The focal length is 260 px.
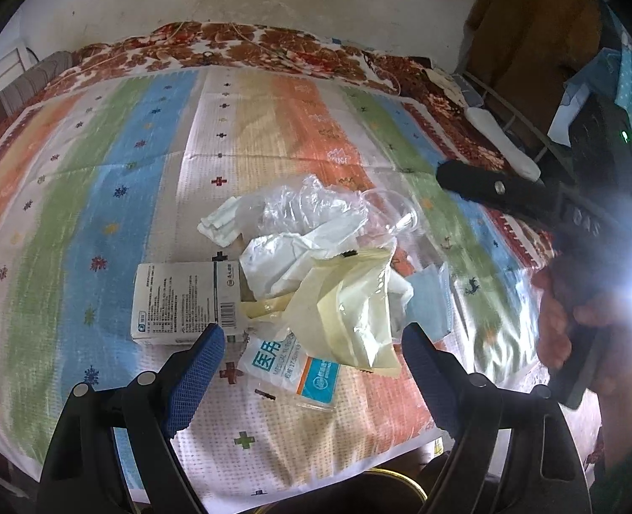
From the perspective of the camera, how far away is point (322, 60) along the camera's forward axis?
712 mm

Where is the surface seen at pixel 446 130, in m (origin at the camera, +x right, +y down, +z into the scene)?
(0.430, -0.416, 0.702)

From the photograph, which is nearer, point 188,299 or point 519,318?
point 188,299

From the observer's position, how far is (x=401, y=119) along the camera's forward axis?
0.614 m

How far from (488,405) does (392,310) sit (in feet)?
0.541

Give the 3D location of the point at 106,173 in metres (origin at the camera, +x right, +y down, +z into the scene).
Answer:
(-0.305, -0.123, 0.271)

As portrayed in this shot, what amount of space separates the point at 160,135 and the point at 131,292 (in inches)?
10.99

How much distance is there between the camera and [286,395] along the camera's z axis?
0.173 meters

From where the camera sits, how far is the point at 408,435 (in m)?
0.209

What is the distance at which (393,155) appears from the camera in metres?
0.475

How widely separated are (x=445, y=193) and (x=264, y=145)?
35.2cm

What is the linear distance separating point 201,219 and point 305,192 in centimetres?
13.1

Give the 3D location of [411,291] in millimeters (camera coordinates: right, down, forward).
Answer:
(86, 30, 219)

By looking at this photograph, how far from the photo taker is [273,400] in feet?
0.622

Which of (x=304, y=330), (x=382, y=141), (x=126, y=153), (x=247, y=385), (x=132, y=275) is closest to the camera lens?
(x=304, y=330)

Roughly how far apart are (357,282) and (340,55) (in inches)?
37.87

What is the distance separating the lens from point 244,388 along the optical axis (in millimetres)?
189

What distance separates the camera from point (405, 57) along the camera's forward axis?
33.75 inches

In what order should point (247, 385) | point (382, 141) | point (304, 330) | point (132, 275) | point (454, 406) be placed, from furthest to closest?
point (382, 141)
point (132, 275)
point (247, 385)
point (304, 330)
point (454, 406)

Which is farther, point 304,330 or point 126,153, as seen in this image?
point 126,153

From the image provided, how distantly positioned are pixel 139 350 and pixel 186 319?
6.0 centimetres

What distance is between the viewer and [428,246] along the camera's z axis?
0.357 meters

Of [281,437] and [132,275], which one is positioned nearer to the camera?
[281,437]
